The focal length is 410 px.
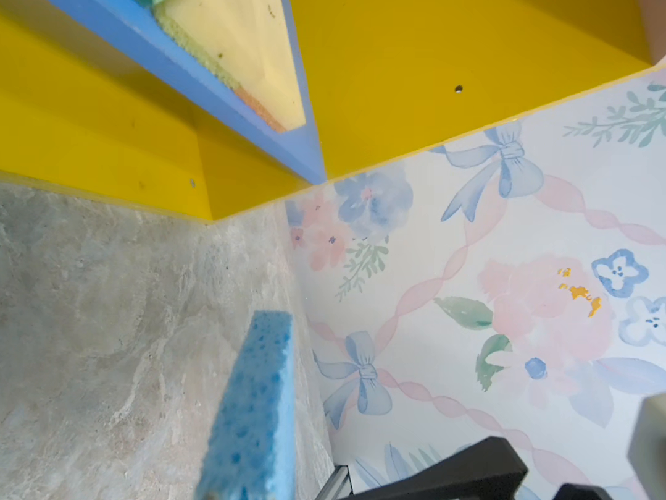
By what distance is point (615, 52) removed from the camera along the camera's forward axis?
0.380 m

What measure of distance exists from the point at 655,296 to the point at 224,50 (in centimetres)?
70.9

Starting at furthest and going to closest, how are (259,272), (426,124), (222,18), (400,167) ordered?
1. (400,167)
2. (259,272)
3. (426,124)
4. (222,18)

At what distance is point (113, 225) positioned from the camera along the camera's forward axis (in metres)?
0.308

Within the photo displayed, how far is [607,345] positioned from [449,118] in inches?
18.57

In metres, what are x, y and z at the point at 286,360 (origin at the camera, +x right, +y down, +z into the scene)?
(-0.013, 0.028, 0.109)

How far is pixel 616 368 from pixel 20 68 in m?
0.790

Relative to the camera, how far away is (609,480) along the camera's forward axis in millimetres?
666

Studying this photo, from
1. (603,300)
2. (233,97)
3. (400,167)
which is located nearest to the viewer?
(233,97)

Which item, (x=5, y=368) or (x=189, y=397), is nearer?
(x=5, y=368)

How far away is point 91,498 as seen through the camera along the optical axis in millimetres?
225

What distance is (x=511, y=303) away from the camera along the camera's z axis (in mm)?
729

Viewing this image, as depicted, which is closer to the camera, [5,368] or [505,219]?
[5,368]

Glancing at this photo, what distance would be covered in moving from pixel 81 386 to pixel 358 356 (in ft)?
1.920

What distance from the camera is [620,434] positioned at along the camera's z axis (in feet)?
2.208

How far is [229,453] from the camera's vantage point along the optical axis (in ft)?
0.247

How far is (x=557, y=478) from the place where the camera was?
0.681m

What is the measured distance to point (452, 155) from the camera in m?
0.785

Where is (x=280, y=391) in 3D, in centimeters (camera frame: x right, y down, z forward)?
(-1.3, 3.2, 9.6)

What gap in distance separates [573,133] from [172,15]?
718 mm

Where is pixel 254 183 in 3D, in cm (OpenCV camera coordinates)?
(-8.7, -6.5, 44.2)

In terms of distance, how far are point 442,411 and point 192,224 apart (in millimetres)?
530

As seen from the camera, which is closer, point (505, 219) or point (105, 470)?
point (105, 470)
